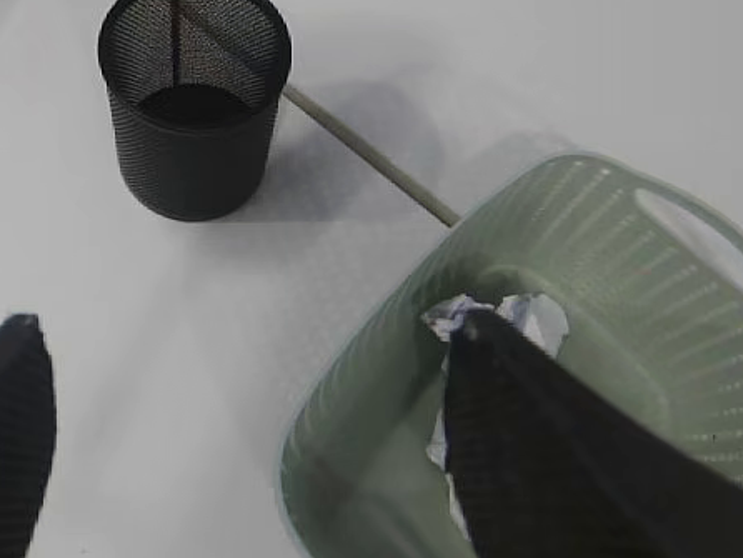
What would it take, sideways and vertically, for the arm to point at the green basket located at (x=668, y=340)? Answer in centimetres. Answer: right by 20 cm and down by 16 cm
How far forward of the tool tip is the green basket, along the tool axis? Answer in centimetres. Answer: about 21 cm
